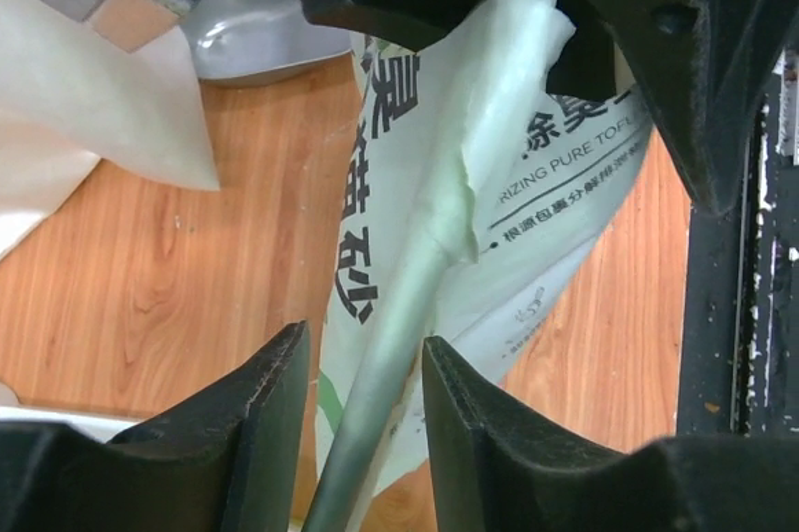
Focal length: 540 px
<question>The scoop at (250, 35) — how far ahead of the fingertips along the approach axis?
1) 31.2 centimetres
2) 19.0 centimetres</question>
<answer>1</answer>
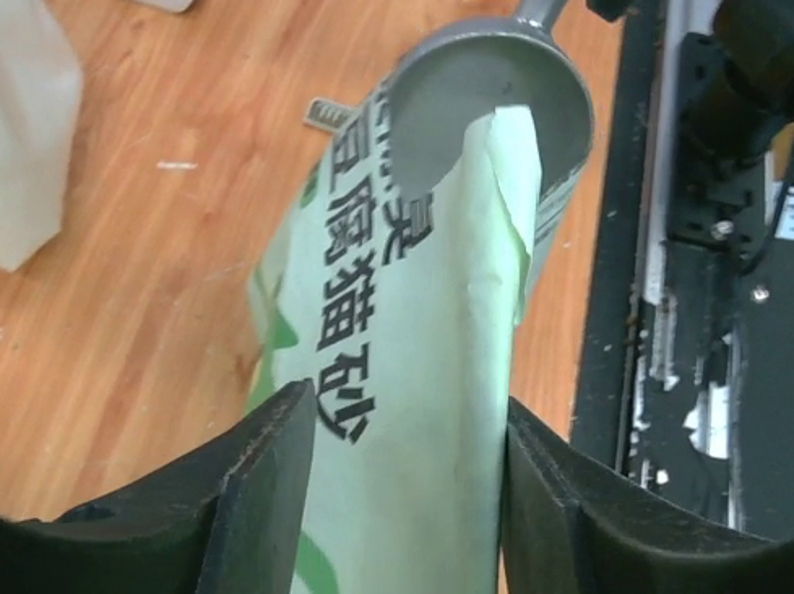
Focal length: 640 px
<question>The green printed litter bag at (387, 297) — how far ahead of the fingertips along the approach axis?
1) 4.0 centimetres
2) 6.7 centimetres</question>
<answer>1</answer>
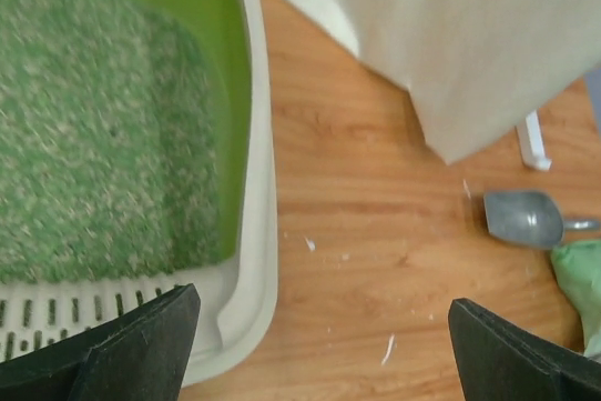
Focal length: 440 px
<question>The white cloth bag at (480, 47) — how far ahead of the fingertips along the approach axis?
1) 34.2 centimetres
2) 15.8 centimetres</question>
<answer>1</answer>
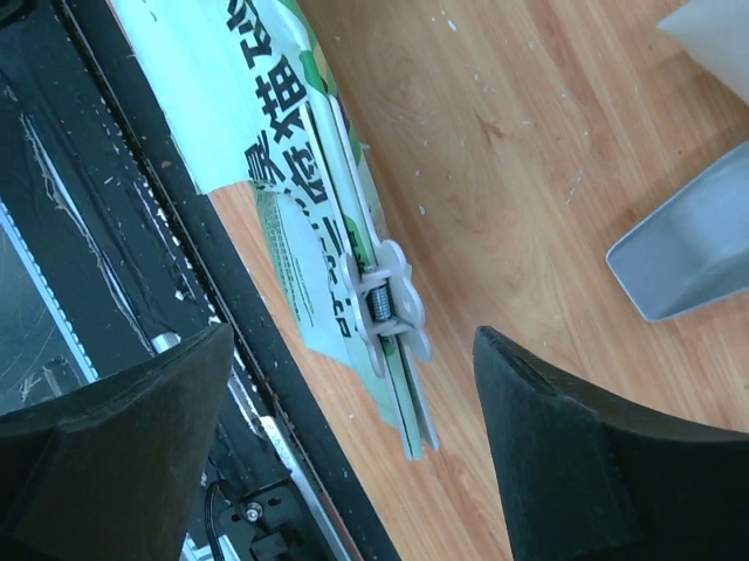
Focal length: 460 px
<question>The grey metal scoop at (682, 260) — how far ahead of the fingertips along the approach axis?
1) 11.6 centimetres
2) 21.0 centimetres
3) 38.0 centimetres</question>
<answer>1</answer>
